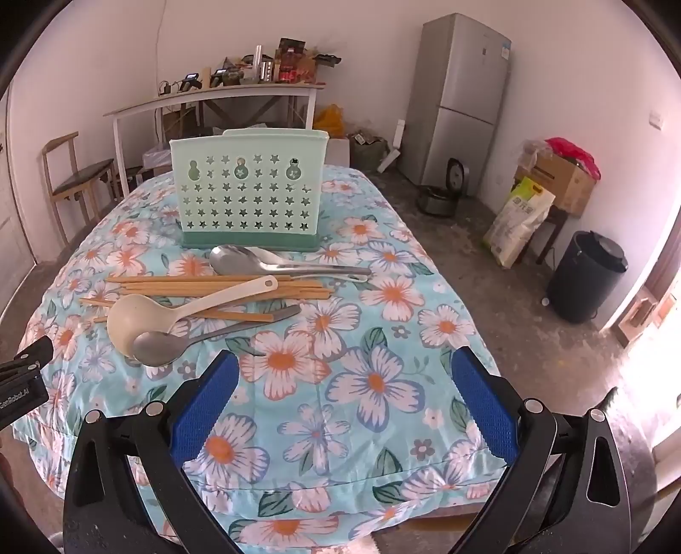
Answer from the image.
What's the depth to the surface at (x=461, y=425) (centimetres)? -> 17.2 centimetres
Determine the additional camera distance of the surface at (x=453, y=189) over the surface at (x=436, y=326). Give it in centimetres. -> 140.9 centimetres
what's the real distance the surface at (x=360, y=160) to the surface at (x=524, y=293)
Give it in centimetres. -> 163.2 centimetres
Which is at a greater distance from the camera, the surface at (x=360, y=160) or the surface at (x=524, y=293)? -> the surface at (x=360, y=160)
